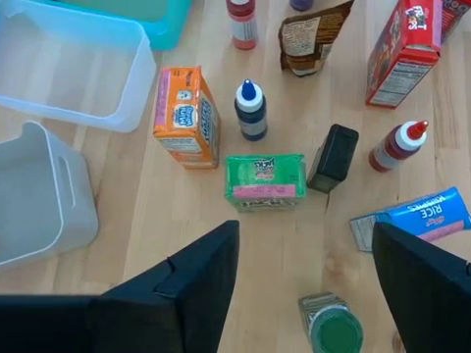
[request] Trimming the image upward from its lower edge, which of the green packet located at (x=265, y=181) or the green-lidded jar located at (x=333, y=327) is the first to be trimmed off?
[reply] the green-lidded jar
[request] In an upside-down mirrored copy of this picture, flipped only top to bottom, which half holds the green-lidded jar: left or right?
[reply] right
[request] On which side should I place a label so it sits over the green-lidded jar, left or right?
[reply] right
